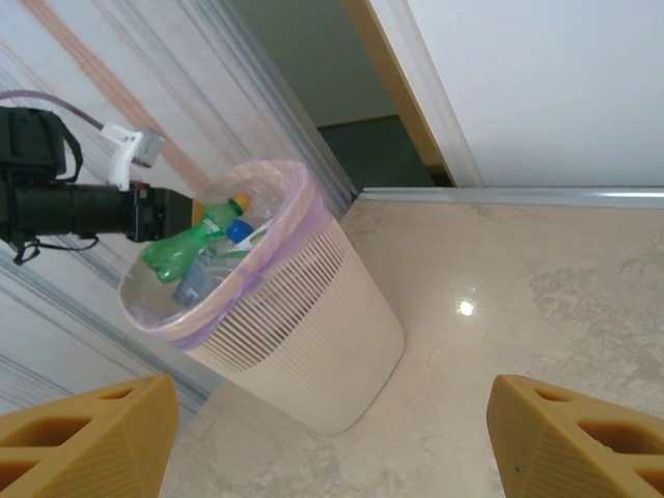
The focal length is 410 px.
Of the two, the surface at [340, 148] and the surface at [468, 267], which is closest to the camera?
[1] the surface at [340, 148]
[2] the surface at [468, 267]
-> [2]
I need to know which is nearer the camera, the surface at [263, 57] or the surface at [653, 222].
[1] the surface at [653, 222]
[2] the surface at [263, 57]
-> [1]
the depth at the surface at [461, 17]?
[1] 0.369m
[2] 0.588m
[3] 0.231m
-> [2]
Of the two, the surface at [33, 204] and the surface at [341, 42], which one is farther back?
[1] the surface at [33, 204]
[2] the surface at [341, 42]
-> [2]
